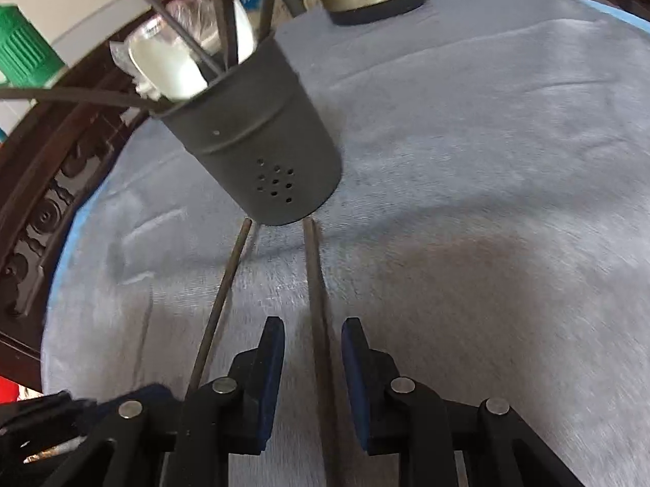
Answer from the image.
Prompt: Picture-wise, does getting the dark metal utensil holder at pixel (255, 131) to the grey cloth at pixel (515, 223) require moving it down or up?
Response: Down

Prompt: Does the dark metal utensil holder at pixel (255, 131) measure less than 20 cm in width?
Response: Yes

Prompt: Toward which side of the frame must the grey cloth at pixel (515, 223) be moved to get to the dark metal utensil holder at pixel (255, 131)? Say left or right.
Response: Left

